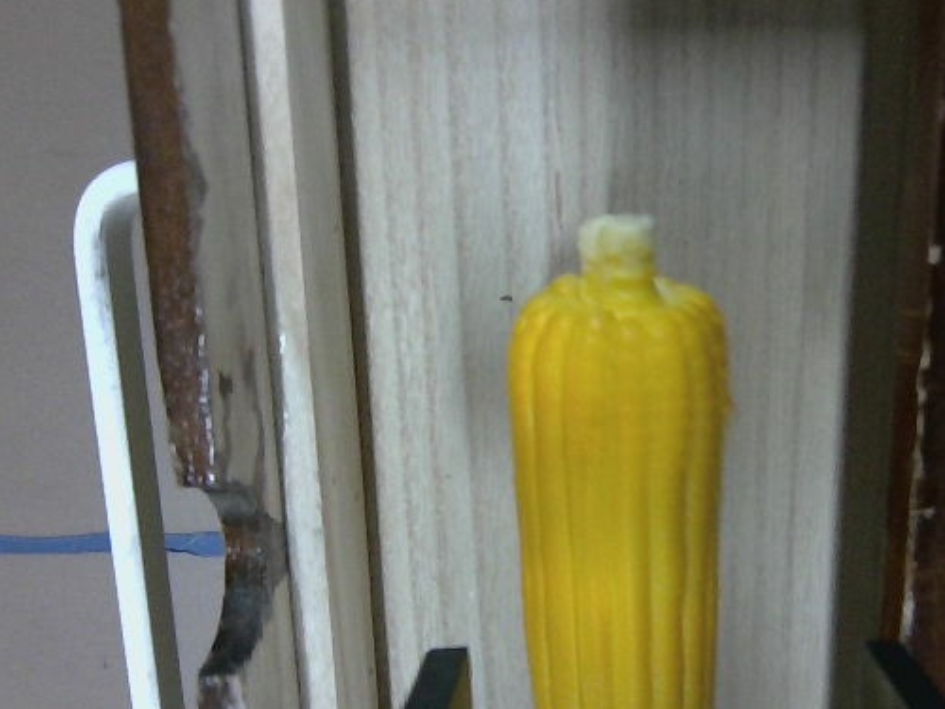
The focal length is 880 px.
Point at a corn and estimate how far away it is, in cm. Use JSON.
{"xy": [618, 346], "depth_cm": 19.4}
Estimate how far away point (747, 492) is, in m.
0.246
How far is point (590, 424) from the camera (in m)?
0.198
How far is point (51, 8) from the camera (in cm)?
32.5
